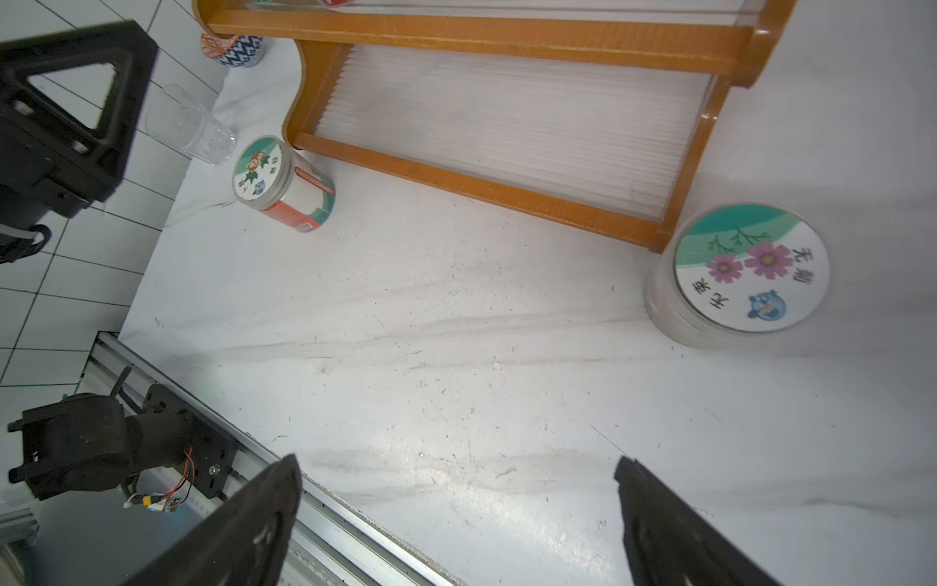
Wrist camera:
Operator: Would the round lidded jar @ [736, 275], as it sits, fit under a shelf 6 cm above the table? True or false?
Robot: false
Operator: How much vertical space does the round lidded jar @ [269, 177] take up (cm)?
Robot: around 8.5 cm
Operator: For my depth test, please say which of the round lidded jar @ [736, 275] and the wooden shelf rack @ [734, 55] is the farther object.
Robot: the round lidded jar
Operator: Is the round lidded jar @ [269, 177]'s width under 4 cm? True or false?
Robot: false
